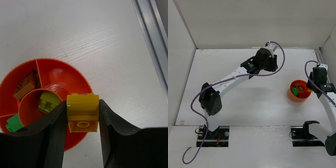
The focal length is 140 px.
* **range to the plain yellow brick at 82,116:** 140 millimetres
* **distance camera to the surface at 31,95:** 191 millimetres
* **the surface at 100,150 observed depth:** 314 millimetres
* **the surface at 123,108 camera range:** 311 millimetres
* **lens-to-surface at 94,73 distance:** 303 millimetres
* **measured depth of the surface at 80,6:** 295 millimetres
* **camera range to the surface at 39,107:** 217 millimetres
